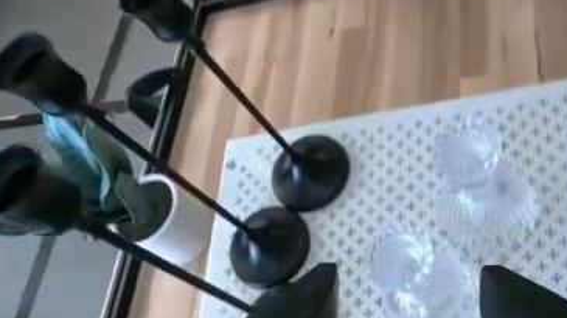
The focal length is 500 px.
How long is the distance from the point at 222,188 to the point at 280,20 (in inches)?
15.67

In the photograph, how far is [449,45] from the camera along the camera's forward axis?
2.037 feet

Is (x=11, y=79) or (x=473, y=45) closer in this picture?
(x=11, y=79)

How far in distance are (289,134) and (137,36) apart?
2233 millimetres

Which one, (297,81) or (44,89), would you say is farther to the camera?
(297,81)

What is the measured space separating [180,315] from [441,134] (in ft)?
1.280

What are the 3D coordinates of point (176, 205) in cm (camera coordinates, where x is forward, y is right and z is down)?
(59.8, -12.0, 5.5)

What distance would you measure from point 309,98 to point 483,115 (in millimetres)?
330

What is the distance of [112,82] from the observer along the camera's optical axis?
95.56 inches

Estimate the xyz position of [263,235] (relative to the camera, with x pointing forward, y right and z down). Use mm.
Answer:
(391, -15, 59)

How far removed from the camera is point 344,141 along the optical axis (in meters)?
0.428

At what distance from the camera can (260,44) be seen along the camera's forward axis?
0.779 metres

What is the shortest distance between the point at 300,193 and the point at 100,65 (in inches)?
92.14

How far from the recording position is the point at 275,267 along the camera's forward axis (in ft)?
1.255

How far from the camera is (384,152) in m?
0.404

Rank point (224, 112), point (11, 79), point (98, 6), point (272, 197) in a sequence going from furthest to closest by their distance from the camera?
point (98, 6), point (224, 112), point (272, 197), point (11, 79)

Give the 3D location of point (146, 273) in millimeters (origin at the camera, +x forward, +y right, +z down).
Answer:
(663, -172, 148)

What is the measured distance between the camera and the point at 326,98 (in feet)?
2.199

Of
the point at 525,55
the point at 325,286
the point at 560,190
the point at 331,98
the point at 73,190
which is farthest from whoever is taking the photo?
the point at 331,98

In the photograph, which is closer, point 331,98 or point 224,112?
point 331,98

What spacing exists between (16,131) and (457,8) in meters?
2.428

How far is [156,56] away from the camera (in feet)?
7.807

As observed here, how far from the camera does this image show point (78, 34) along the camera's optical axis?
108.37 inches
